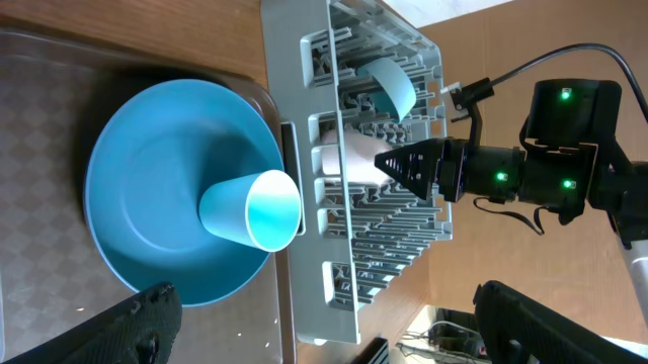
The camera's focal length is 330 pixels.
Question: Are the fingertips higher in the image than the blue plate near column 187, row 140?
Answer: no

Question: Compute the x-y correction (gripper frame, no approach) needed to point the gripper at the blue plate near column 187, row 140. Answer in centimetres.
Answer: 14.0 cm to the left and 3.5 cm down

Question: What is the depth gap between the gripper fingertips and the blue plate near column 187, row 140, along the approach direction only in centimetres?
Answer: 24.6 cm

